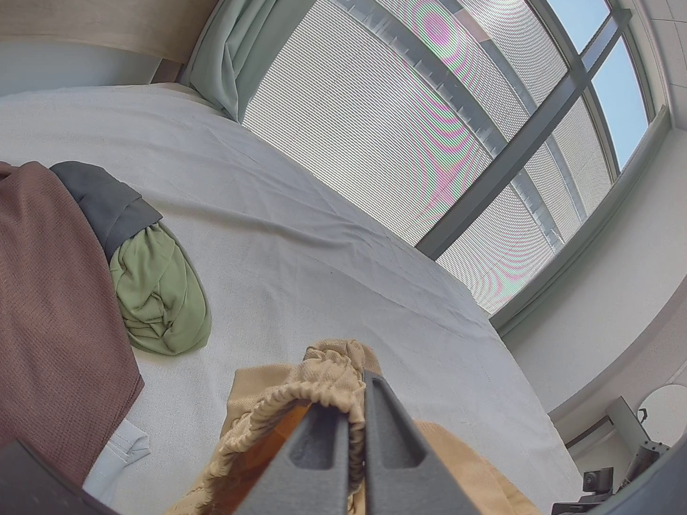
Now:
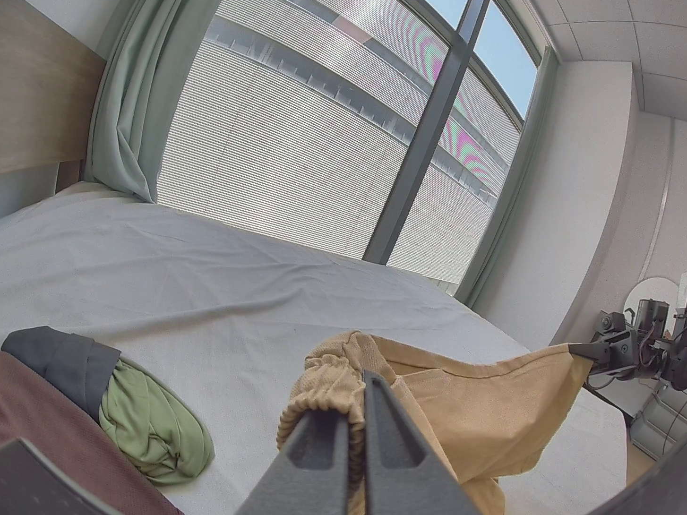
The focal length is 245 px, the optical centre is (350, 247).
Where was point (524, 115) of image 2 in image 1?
[622, 167]
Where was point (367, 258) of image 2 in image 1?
[419, 248]
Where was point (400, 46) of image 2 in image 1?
[517, 56]
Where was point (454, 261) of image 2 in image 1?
[500, 288]
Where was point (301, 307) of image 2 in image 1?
[343, 260]
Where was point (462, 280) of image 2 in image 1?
[502, 308]
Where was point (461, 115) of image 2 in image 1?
[557, 146]
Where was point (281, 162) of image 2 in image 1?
[368, 128]
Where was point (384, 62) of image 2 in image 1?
[497, 66]
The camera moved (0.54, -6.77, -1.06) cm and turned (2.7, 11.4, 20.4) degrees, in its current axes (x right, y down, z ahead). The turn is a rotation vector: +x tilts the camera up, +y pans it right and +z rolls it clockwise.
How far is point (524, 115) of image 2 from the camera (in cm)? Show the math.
In image 1: (622, 167)
Lens distortion: too large to triangulate
Depth: about 180.1 cm
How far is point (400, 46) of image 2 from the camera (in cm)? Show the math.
In image 1: (517, 56)
Lens distortion: too large to triangulate
Depth: about 120.5 cm
